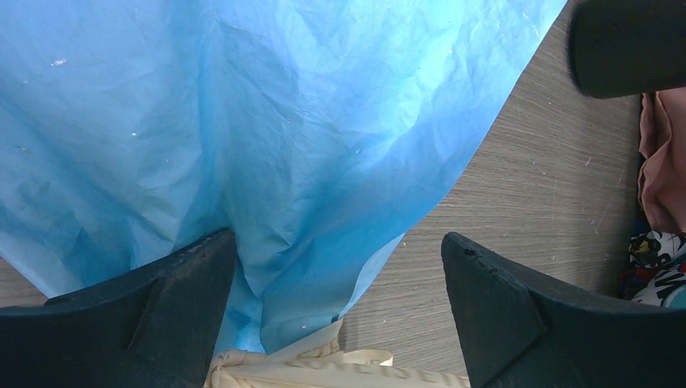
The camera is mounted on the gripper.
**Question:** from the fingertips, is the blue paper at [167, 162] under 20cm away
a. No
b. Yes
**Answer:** b

